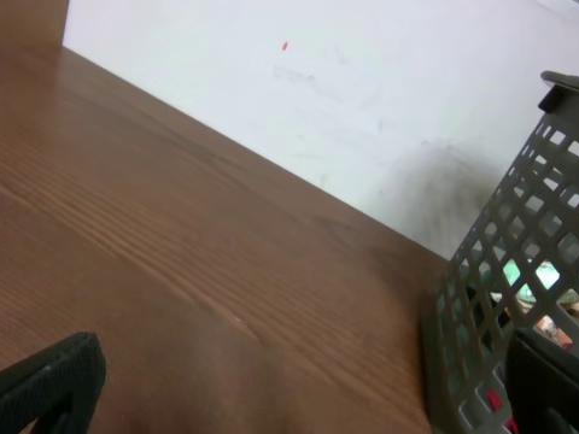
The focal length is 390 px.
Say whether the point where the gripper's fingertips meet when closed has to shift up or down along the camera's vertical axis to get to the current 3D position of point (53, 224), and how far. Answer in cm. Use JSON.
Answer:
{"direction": "up", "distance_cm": 2.7}

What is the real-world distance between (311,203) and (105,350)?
1.660 feet

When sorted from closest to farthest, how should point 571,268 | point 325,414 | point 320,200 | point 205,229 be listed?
point 571,268, point 325,414, point 205,229, point 320,200

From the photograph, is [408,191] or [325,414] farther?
[408,191]

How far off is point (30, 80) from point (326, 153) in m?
0.423

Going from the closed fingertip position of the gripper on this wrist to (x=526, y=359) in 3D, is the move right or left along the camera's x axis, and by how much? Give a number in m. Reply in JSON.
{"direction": "right", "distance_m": 0.048}

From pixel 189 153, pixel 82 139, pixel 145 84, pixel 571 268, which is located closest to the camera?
pixel 571 268

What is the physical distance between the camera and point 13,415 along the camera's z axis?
0.062 meters

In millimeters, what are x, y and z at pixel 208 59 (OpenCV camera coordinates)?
(-127, -244, 606)

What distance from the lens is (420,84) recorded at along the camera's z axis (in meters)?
0.545

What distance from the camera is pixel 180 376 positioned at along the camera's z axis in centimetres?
27.0

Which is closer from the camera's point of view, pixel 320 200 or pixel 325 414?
pixel 325 414

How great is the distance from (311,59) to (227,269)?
0.349 metres

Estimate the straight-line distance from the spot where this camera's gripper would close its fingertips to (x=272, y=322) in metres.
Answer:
0.262

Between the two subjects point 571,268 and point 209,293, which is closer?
point 571,268

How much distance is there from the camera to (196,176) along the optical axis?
49.9cm

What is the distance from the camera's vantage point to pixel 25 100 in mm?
469

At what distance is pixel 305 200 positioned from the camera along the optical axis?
1.901 ft

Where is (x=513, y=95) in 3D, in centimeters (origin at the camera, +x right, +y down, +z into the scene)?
(29.9, -16.2, 52.2)

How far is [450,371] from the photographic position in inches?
12.79

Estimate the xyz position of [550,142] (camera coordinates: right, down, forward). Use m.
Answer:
(0.213, -0.060, 0.317)

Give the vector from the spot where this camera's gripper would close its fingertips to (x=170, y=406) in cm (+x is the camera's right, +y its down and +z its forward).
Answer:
(-7.5, 8.9, 15.5)

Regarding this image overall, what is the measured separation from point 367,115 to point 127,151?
1.104ft

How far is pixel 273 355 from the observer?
0.321 m

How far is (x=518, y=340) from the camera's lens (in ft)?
0.267

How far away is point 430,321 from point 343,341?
11.1 centimetres

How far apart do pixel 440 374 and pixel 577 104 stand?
0.247 m
